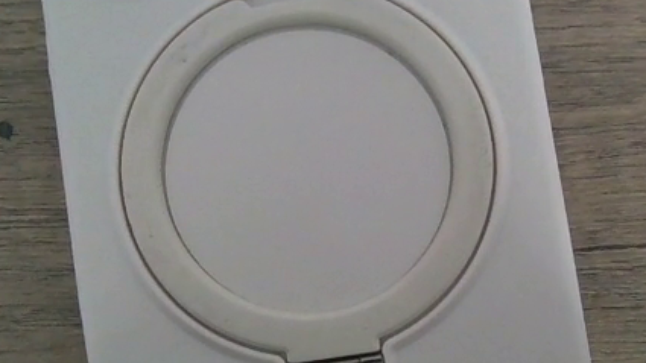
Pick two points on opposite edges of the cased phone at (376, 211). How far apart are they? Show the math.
Actual size ≈ 7.1 cm
Opposite edges: (74, 250), (559, 189)
Apparent size = √((559 − 74)² + (250 − 189)²) = 489 px
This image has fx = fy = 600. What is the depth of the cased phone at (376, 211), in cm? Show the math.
Distance from the camera = focal length × actual size / apparent size = 600 × 7.1 / 489 = 8.7 cm
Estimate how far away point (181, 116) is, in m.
0.09
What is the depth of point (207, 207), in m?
0.09
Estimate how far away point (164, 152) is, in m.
0.09
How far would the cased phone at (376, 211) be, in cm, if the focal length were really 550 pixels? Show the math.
Distance from the camera = focal length × actual size / apparent size = 550 × 7.1 / 489 = 8.0 cm
